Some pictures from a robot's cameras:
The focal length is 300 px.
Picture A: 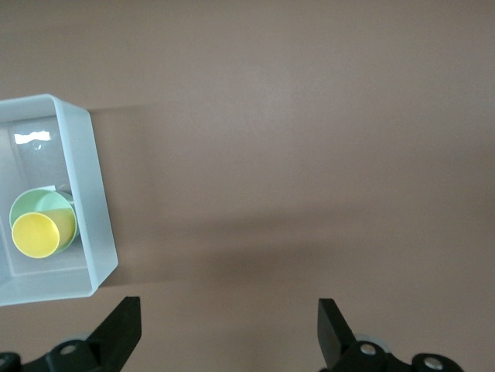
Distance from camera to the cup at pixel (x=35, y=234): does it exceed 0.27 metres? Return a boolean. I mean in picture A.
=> True
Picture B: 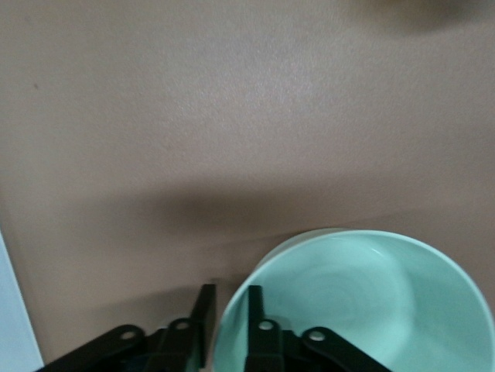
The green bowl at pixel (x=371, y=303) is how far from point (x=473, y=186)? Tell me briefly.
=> About 0.082 metres.
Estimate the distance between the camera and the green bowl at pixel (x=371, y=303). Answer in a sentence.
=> The camera is 0.166 metres from the green bowl at pixel (x=371, y=303).
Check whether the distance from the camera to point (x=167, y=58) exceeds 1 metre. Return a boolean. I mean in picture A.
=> False
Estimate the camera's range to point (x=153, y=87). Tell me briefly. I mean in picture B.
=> Depth: 0.150 metres.
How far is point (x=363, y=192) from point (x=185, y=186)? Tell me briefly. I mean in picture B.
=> Best guess: 0.093 metres.
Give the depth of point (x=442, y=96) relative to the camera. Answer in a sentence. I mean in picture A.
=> Point (x=442, y=96) sits about 0.519 metres away.
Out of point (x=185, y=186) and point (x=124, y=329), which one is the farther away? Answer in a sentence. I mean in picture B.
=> Point (x=185, y=186) is further away.
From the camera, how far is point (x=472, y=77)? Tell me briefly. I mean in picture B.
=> Around 0.147 metres.
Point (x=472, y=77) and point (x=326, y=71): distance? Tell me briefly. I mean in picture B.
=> 0.072 metres
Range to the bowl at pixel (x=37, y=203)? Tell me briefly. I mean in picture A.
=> Roughly 0.546 metres from the viewpoint.
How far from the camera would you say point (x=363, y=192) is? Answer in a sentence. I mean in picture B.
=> I'd say 0.156 metres.
